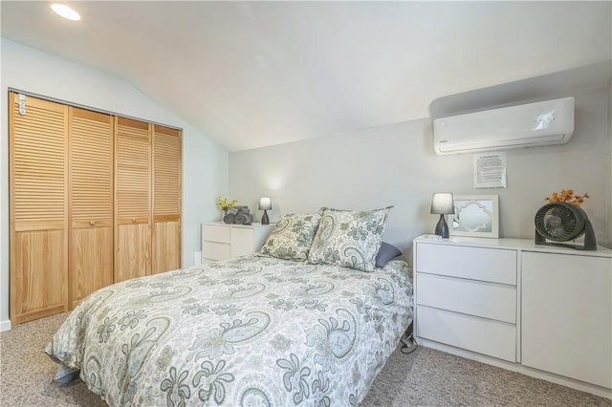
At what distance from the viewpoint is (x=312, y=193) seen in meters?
3.33

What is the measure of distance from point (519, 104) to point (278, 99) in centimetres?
206

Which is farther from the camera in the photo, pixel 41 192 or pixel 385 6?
pixel 41 192

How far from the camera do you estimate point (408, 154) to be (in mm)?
2650

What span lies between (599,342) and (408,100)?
2036mm

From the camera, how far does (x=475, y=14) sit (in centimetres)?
160

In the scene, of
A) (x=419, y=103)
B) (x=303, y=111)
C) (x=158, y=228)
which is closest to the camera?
(x=419, y=103)

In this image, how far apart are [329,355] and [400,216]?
5.94 ft

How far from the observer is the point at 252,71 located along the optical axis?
96.0 inches

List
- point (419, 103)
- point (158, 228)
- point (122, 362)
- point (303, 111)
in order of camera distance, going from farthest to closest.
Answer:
point (158, 228), point (303, 111), point (419, 103), point (122, 362)

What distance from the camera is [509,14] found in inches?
61.9

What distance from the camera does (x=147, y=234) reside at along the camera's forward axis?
332 cm

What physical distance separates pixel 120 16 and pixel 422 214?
296 centimetres

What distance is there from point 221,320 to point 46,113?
2807 mm

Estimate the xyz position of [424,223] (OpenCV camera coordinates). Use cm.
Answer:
(111, 18, 257)

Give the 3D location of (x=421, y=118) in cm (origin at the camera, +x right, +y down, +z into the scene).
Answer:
(109, -80, 257)

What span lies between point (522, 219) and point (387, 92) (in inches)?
58.6

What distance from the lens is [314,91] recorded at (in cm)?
253

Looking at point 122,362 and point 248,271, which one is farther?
point 248,271

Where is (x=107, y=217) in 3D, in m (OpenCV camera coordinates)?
(-2.17, 0.15, 2.99)

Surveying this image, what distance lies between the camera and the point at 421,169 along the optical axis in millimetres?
2582

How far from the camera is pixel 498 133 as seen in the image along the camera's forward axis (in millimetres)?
2020

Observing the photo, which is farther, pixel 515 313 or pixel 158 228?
pixel 158 228
